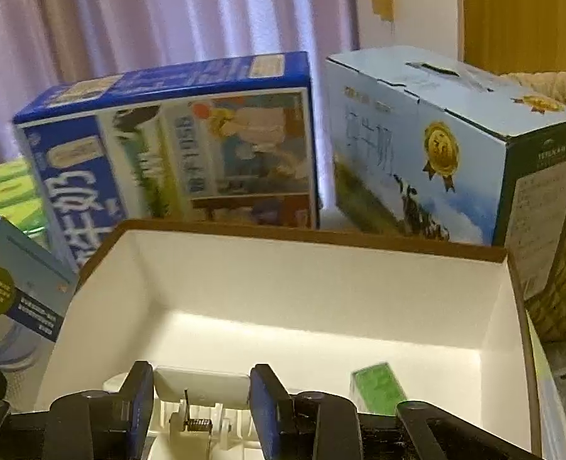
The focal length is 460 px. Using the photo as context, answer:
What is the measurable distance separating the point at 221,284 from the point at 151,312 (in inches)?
3.70

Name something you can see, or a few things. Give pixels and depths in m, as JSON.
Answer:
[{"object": "cardboard box", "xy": [329, 330], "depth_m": 0.439}, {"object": "white plastic clip", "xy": [197, 425], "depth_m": 0.126}]

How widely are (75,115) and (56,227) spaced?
0.138 meters

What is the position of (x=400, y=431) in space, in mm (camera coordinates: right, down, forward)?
(24, 38, 84)

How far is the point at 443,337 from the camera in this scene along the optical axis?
0.410 m

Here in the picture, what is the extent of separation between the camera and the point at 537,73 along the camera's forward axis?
48.0 centimetres

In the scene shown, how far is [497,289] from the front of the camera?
363 millimetres

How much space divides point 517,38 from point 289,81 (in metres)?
0.321

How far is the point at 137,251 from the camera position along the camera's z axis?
437 mm

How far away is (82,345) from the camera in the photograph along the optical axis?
0.360m

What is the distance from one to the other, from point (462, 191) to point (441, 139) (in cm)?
4.6

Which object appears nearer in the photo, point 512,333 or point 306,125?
point 512,333

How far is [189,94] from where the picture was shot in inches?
14.89

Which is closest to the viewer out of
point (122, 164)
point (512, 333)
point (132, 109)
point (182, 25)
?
point (512, 333)

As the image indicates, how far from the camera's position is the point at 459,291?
14.76 inches

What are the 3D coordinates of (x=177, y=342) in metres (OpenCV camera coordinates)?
(-0.103, 0.111, 0.446)

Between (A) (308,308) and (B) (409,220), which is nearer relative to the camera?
(A) (308,308)

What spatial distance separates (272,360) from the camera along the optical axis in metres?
0.423
